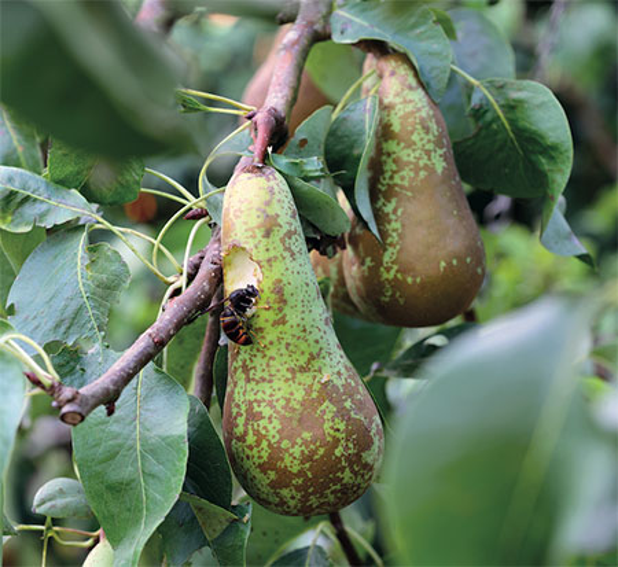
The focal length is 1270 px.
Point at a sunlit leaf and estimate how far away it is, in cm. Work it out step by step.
Pixel: (355, 154)
Edges: (353, 103), (378, 238)
Size in pixels = √((378 − 353)² + (238 − 103)²) = 137 px
Physical size ≈ 5.8 cm
Distance from the camera = focal length × physical size / size in pixels = 1270 × 5.8 / 137 = 53.8 cm
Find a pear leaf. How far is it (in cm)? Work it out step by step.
Pixel: (517, 142)
Edges: (492, 78), (547, 221)
Size in pixels = √((547 − 492)² + (221 − 78)²) = 153 px
Physical size ≈ 6.9 cm
Distance from the camera = focal length × physical size / size in pixels = 1270 × 6.9 / 153 = 57.3 cm
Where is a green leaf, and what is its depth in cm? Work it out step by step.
Pixel: (493, 445)
Edges: (438, 563), (556, 299)
Size in pixels = √((556 − 438)² + (563 − 299)²) = 289 px
Physical size ≈ 7.4 cm
Distance from the camera = focal length × physical size / size in pixels = 1270 × 7.4 / 289 = 32.5 cm
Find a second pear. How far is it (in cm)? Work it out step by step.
Pixel: (412, 213)
Edges: (401, 54), (418, 326)
Size in pixels = √((418 − 401)² + (326 − 54)²) = 273 px
Physical size ≈ 11.4 cm
Distance from the camera = focal length × physical size / size in pixels = 1270 × 11.4 / 273 = 53.0 cm
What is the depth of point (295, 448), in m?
0.449
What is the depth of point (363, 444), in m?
0.459
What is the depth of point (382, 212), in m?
0.532
